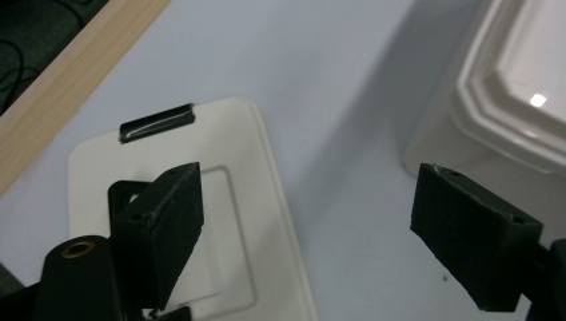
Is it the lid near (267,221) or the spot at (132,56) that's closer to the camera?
the lid near (267,221)
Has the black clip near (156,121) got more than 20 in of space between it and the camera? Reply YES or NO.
NO
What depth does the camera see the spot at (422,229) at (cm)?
roughly 9.5 cm
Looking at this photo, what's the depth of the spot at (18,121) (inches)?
roughly 12.3 in
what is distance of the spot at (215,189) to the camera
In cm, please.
roughly 24.1 cm
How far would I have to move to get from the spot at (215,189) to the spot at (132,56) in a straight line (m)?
roughly 0.187 m
